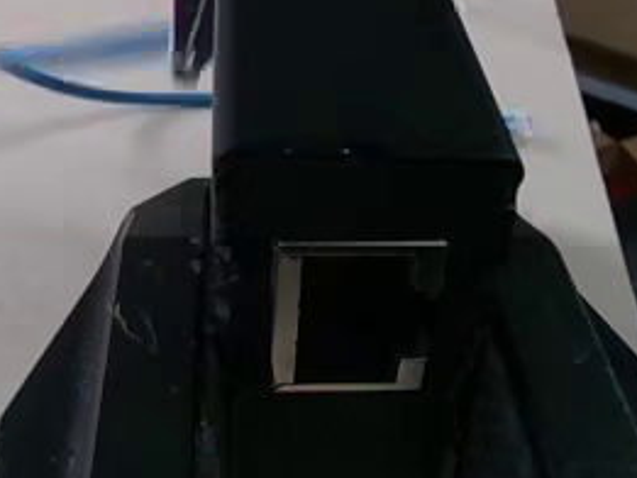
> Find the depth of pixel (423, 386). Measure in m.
I'd say 0.076 m.
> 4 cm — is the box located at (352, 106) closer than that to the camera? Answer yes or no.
No.
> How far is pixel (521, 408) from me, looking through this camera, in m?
Roughly 0.068 m from the viewpoint.
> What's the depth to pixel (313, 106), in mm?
Close to 71 mm.
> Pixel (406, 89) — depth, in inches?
2.9 in or so.
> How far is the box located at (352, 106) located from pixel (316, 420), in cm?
Estimated: 2.5 cm.
